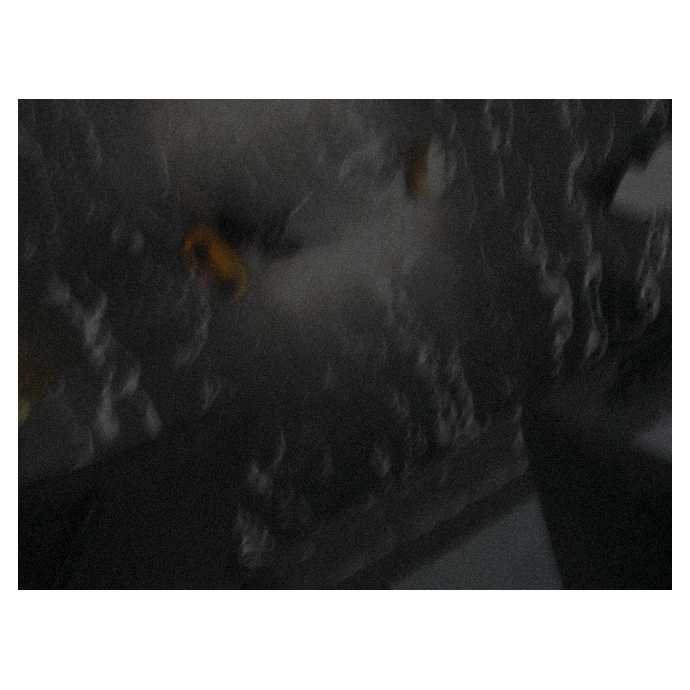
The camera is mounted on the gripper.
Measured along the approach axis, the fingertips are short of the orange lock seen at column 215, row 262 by 11.9 centimeters.
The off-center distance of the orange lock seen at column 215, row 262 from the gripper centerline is 10.1 centimeters left.
